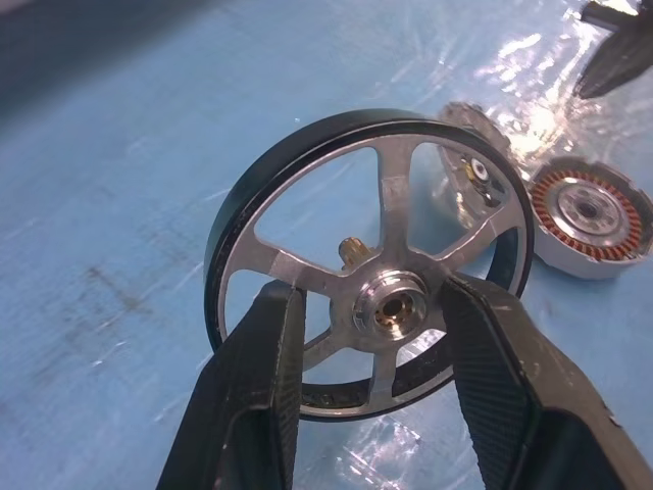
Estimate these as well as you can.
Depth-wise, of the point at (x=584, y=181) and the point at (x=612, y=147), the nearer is the point at (x=584, y=181).
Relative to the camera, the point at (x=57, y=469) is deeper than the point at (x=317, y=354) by 10.3 cm.
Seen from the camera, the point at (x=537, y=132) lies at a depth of 35.7 cm.
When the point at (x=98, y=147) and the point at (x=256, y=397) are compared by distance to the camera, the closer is the point at (x=256, y=397).
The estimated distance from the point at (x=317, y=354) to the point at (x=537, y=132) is 34.3 cm.
